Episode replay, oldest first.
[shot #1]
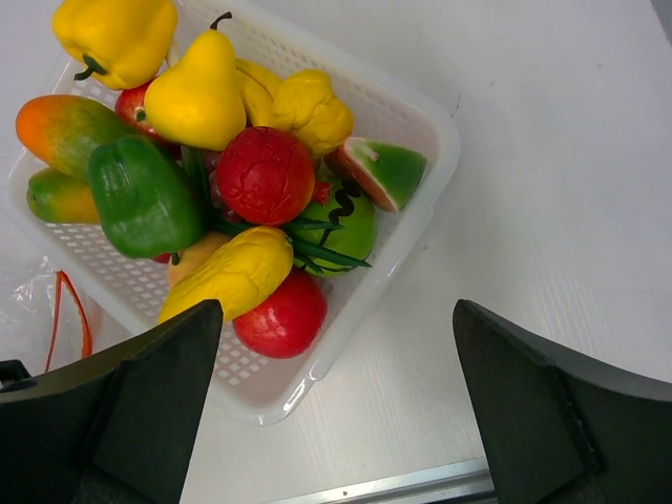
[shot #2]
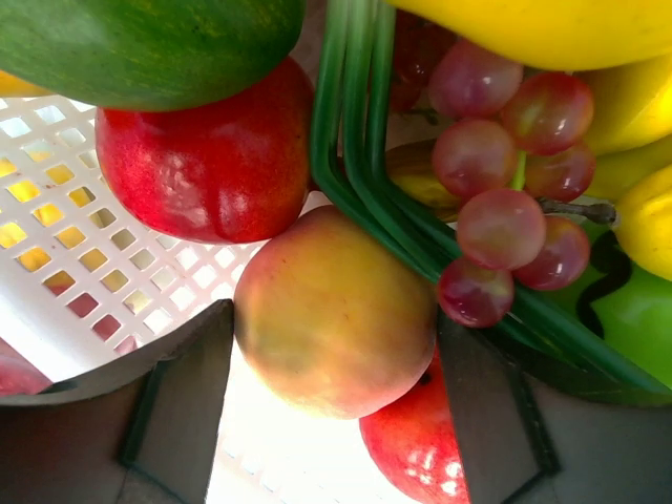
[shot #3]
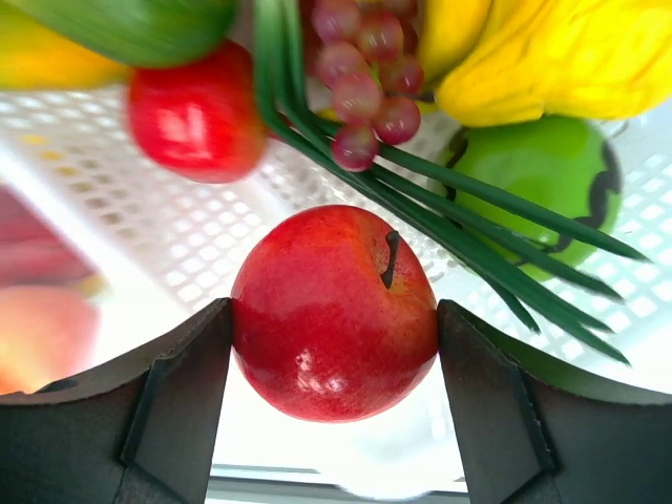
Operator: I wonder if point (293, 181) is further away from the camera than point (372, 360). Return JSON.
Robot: {"result": true}
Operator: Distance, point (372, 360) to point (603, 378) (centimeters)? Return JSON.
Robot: {"result_cm": 5.9}
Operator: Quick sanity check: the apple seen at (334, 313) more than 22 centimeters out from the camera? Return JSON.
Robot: {"result": false}
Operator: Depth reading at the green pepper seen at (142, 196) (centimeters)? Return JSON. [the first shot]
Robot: {"result_cm": 28.7}
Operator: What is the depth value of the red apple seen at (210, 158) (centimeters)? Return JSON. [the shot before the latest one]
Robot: {"result_cm": 11.6}
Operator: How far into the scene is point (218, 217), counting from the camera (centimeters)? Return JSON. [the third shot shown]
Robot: {"result_cm": 24.3}
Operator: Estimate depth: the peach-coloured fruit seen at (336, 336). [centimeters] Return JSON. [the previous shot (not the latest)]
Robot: {"result_cm": 12.6}
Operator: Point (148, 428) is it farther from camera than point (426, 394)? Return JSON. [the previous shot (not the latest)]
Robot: {"result": false}
